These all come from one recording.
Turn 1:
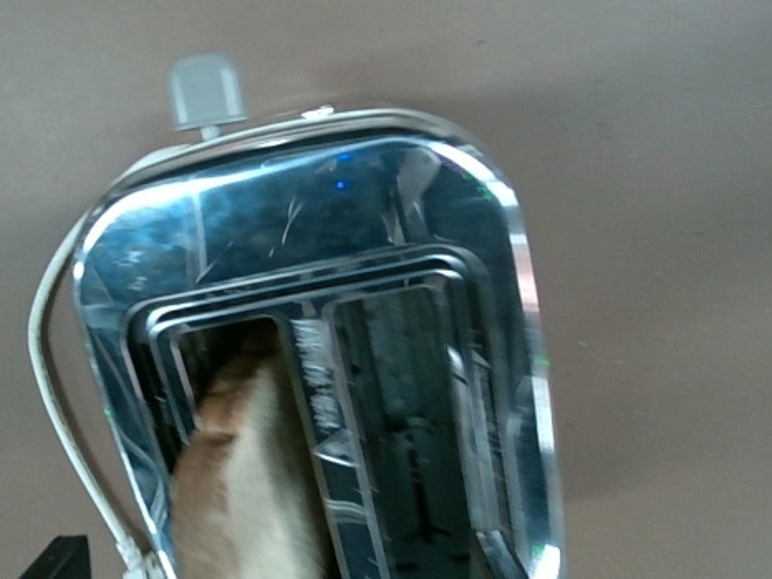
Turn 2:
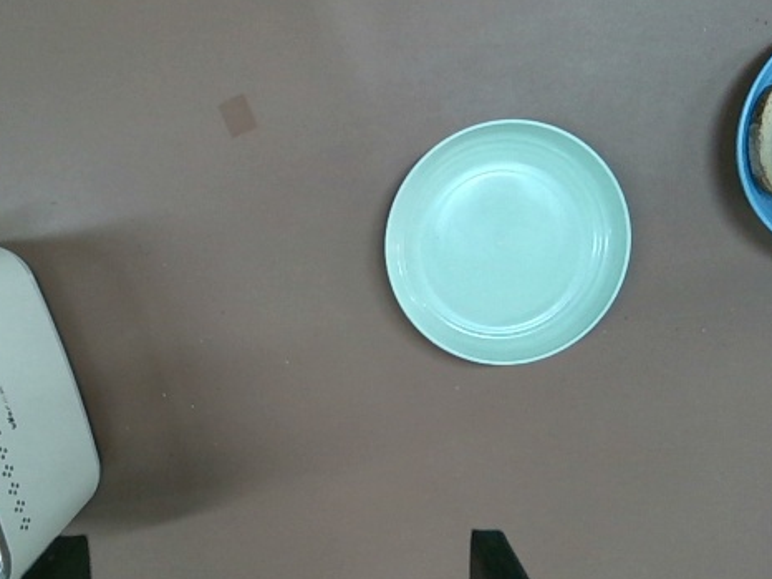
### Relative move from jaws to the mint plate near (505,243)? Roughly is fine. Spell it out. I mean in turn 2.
Right by one hundred sixty-one millimetres, up by eighty millimetres, forward by three hundred eighty millimetres

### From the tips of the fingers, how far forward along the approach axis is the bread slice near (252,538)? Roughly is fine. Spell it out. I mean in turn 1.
Thirty-five millimetres

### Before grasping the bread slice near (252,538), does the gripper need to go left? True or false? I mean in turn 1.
True

